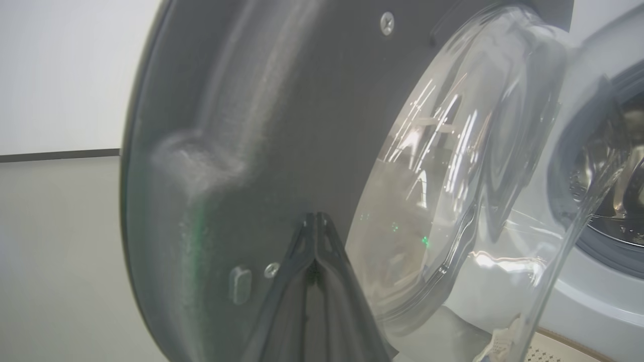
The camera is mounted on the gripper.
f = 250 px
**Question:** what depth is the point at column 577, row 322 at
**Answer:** Around 39.7 cm.

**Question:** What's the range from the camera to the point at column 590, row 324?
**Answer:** Somewhere near 38.5 cm.

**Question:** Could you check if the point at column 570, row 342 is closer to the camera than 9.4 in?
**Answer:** nope

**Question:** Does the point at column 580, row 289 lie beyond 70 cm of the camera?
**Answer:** nope

